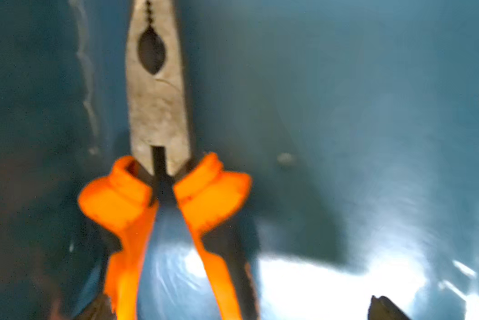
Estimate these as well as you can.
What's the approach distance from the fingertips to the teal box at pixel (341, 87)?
0.032 m.

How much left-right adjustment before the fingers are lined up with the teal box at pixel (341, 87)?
0.034 m to the right.

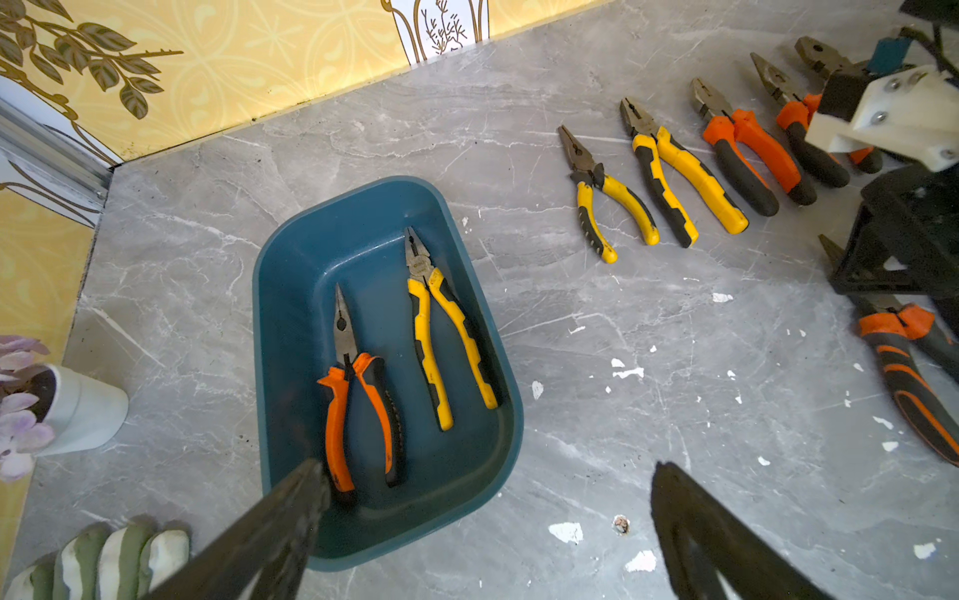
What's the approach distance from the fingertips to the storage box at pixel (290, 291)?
0.199 m.

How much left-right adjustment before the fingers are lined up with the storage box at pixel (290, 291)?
0.168 m to the left.

